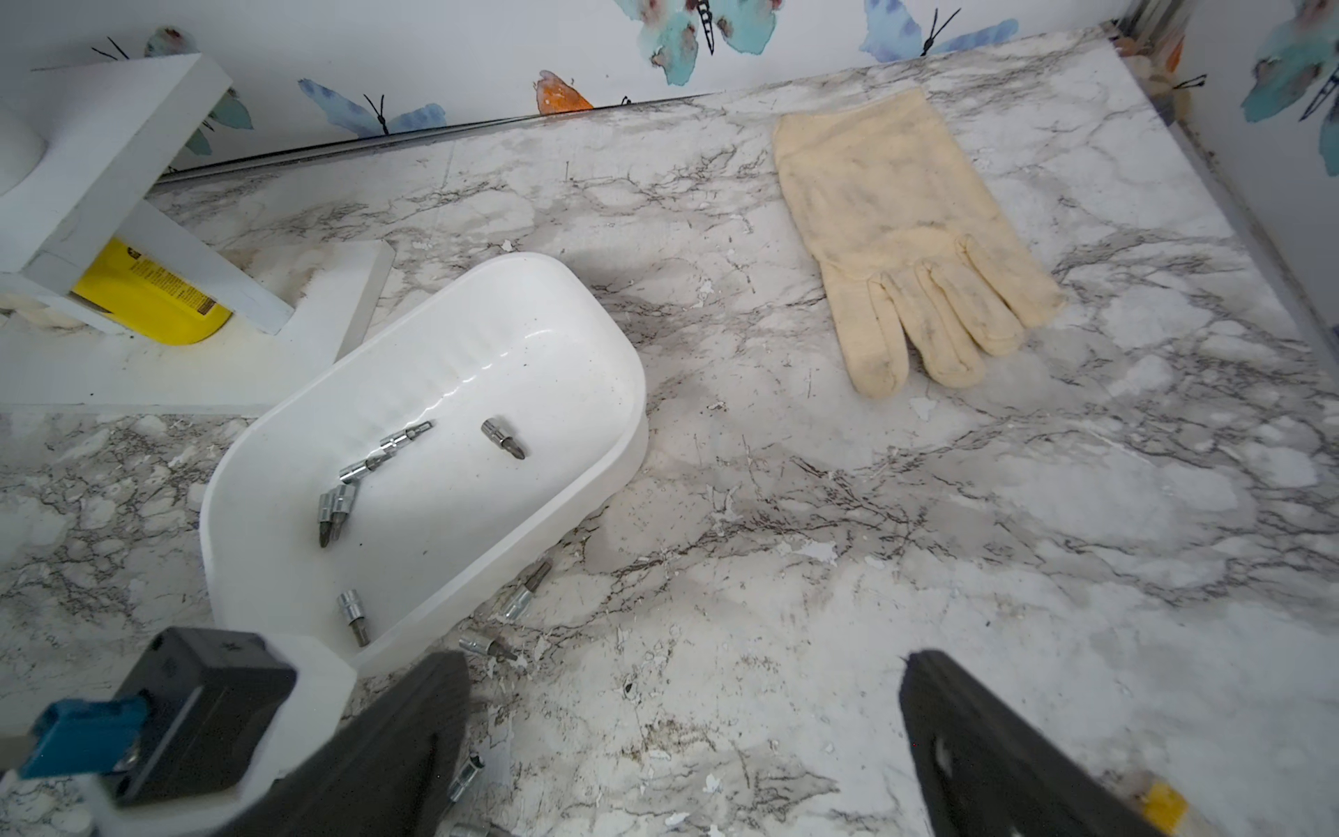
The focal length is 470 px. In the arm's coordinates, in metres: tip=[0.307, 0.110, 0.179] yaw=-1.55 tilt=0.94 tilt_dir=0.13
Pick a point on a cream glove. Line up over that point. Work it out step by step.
Cream glove: pixel (906, 239)
Where the gripper would land: (723, 676)
Error right in the image ≈ 0.136 m
Error up in the image ≈ 0.250 m
Image right, in the arm's axes = (cos(yaw), sin(yaw)) = (cos(-1.55), sin(-1.55)) = (0.021, -1.000)
Image up, in the arm's axes = (-sin(yaw), cos(yaw)) = (1.000, 0.021)
Move = error right × image right + error up × image up = 0.136 × (0.021, -1.000) + 0.250 × (1.000, 0.021) = (0.253, -0.131) m
Goal = tip + move = (0.307, 0.110) + (0.253, -0.131) = (0.560, -0.021) m
Length of the move = √(0.253² + (-0.131)²) = 0.285 m
Lined up before the move (within 0.02 m)? 0.285 ≥ 0.02, so no
